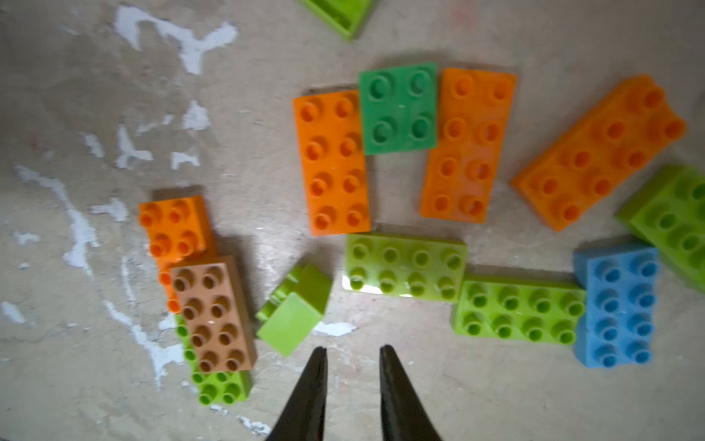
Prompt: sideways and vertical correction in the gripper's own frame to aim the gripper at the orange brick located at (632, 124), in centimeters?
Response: 12.2 cm right; 7.4 cm up

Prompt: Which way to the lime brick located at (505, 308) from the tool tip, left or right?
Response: right

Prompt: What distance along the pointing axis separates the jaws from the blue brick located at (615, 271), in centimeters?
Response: roughly 3.9 cm

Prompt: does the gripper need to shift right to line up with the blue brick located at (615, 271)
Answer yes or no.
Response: yes

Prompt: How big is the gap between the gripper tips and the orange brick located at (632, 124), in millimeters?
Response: roughly 151 mm

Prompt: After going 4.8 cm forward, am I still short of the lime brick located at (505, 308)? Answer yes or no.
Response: no

